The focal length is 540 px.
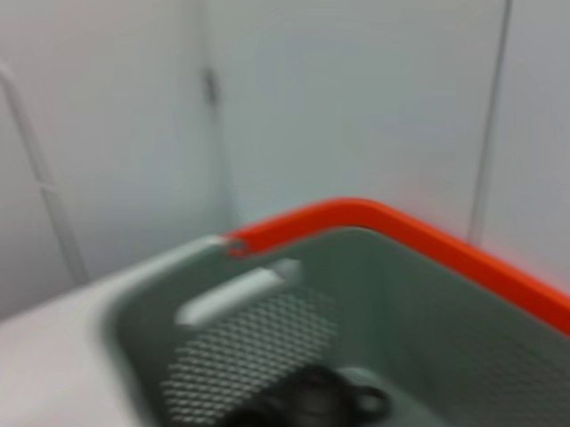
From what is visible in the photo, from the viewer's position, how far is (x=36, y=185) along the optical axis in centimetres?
69.9

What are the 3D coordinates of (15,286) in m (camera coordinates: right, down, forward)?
(-0.376, 0.096, 0.746)

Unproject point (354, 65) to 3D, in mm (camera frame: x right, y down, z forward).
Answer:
(56, -131, 466)

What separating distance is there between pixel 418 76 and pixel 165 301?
0.249 meters

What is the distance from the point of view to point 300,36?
0.518 m

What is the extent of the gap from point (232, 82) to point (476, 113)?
37.9 cm

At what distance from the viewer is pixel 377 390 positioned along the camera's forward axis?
503mm

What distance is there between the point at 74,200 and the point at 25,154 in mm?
90

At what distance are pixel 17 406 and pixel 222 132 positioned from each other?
1.405 ft

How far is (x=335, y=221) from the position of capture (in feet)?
1.532

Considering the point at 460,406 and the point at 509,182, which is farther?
the point at 460,406

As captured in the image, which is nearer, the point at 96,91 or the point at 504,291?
the point at 504,291

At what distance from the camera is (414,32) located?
39.3 centimetres

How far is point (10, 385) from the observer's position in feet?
1.822

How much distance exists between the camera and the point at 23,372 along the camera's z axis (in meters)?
0.569

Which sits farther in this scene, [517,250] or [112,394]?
[112,394]

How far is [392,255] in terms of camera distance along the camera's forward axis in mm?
462
